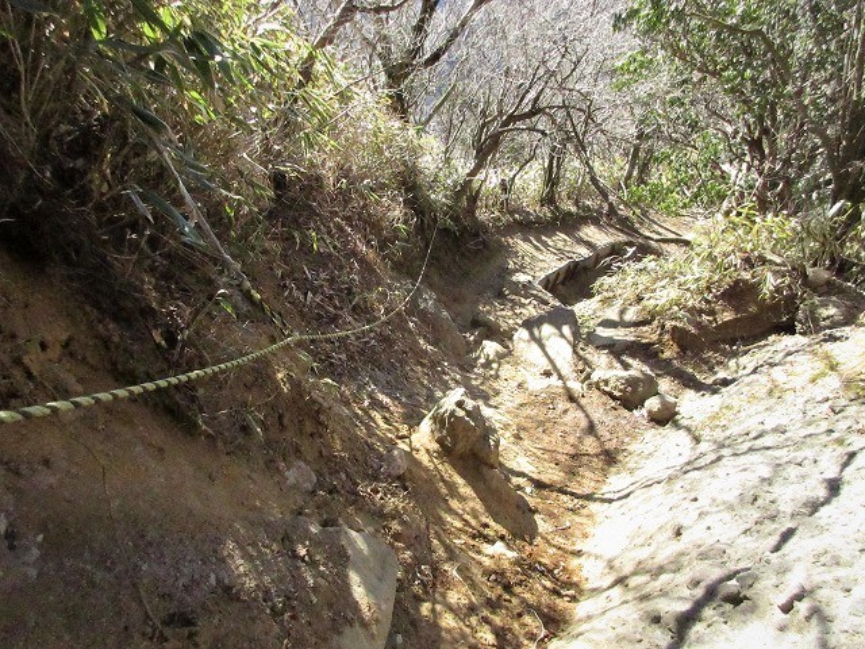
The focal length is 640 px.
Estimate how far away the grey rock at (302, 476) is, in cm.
256.3
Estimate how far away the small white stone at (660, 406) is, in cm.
487.9
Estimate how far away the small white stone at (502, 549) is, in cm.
307.1
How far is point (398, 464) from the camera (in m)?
3.10
